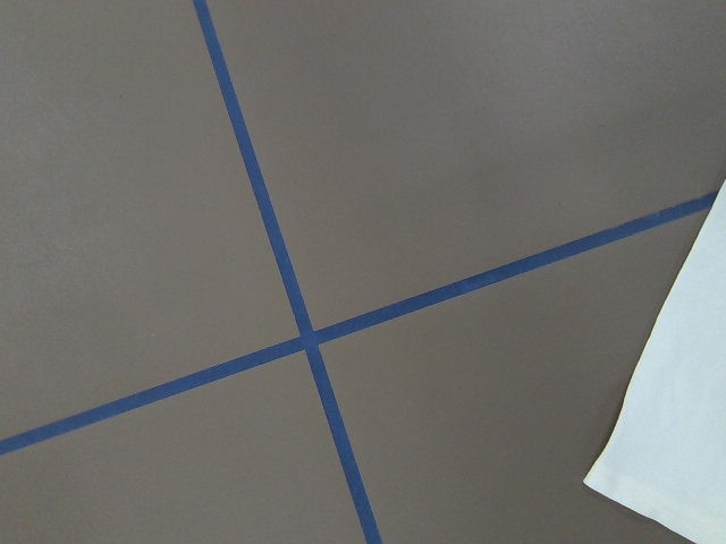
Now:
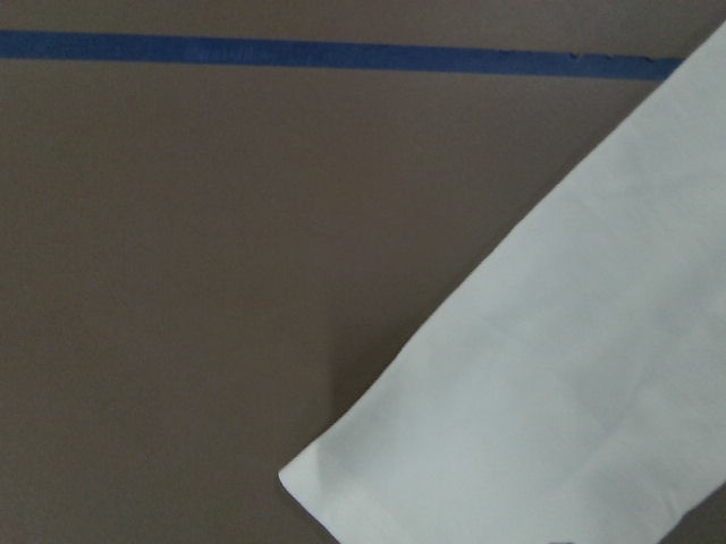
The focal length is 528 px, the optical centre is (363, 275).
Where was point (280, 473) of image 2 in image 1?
[584, 480]
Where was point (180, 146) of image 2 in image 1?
[474, 333]
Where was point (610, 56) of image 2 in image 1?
[672, 205]
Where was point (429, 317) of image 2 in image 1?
[628, 379]
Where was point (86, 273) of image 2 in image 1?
[454, 410]
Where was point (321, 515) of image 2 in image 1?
[612, 498]
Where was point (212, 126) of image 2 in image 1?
[485, 318]
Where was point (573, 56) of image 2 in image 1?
[652, 213]
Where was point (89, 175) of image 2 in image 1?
[438, 362]
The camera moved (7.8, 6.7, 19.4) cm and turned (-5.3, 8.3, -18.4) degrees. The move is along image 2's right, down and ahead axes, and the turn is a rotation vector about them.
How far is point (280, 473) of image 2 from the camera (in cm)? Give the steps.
Match in image 1: (584, 480)
Lens distortion: small
Without the rotation = (584, 480) rotated by (5.3, -8.3, 18.4) degrees = (432, 462)
Parallax in x = 432 - 280 = 152 px
Pixels from centre = 432 - 363 = 69 px
Depth = (focal length * move right - pixels from centre * move ahead) / parallax = (528 * 7.8 - 69 * 19.4) / 152 = (4118.4 - 1338.6) / 152 = 2779.8 / 152 = 18.3 cm
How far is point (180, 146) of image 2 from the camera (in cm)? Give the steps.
Match in image 1: (474, 333)
Lens distortion: small
Without the rotation = (474, 333) rotated by (5.3, -8.3, 18.4) degrees = (381, 303)
Parallax in x = 381 - 180 = 201 px
Pixels from centre = 381 - 363 = 18 px
Depth = (focal length * move right - pixels from centre * move ahead) / parallax = (528 * 7.8 - 18 * 19.4) / 201 = (4118.4 - 349.2) / 201 = 3769.2 / 201 = 18.8 cm
